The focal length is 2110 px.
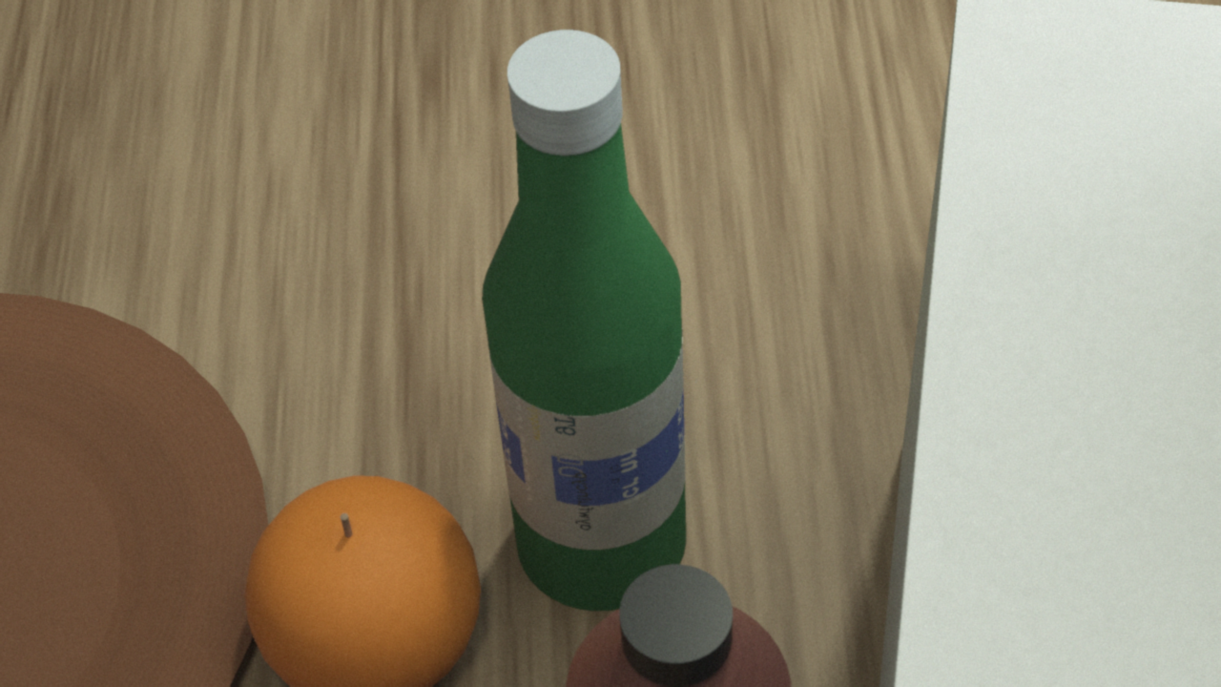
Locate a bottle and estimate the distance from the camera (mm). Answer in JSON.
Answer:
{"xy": [584, 339], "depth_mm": 610}

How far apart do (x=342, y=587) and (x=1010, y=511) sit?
0.251m

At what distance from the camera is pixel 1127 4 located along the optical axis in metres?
0.578

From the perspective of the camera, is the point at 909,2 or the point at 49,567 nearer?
the point at 49,567

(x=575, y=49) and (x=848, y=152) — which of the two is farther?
(x=848, y=152)

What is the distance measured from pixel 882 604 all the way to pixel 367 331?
0.223 metres

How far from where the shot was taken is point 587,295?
0.602m

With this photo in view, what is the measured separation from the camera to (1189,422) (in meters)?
0.493

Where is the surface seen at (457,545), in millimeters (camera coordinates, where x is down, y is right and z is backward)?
(65, -49, -680)

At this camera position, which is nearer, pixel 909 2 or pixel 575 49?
pixel 575 49

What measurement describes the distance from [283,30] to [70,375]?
0.201 meters

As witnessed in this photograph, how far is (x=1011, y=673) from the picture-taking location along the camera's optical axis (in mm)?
455

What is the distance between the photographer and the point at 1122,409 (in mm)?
496

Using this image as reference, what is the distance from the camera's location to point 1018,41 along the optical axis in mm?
571

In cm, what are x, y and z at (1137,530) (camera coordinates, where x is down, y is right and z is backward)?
(4.2, 11.9, -47.6)

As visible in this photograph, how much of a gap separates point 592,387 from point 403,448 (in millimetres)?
165

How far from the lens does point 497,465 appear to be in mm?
764

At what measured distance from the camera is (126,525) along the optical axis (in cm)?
74.8
